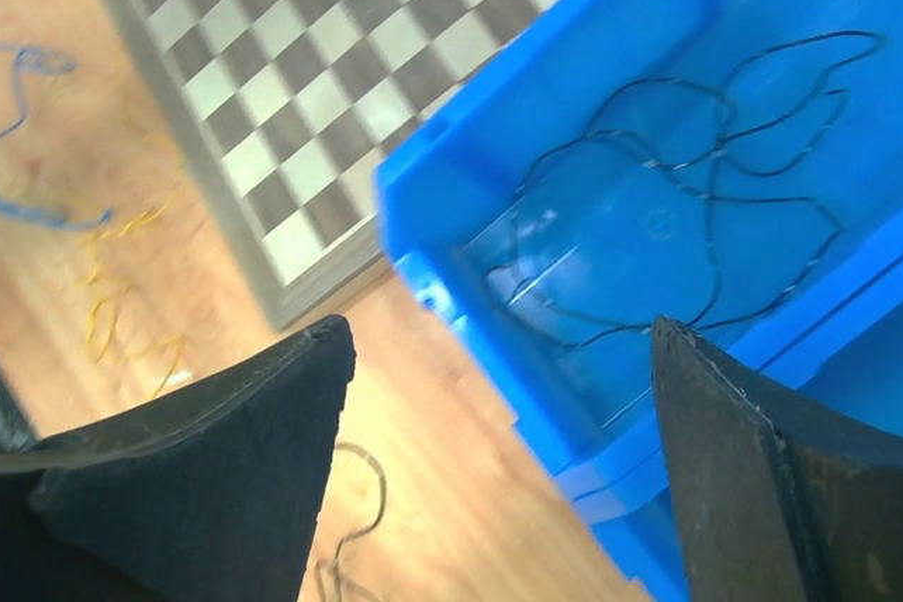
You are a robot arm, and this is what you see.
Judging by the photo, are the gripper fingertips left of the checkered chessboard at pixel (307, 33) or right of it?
right

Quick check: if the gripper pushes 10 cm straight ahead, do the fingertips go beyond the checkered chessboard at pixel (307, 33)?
no

